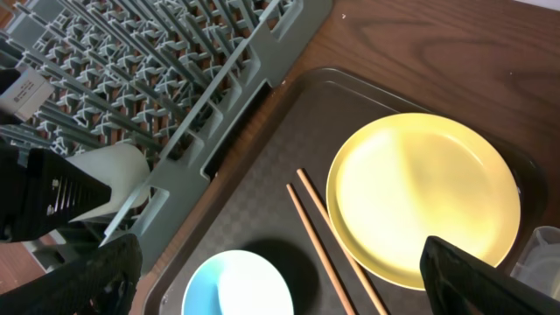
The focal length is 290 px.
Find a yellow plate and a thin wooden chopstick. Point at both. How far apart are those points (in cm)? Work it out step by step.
Yellow plate: pixel (421, 183), depth ~ 31.8 cm
Thin wooden chopstick: pixel (362, 276), depth ~ 30.2 cm
Difference across the image ~ 12.1 cm
Depth difference = 31.8 - 30.2 = 1.6 cm
Straight-line distance = sqrt(difference across the image**2 + depth difference**2) = sqrt(12.1**2 + 1.6**2) = 12.2 cm
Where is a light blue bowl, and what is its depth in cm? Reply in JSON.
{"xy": [236, 285], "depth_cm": 33.1}
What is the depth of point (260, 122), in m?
0.392
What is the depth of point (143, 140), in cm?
40.0
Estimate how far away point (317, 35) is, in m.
0.410
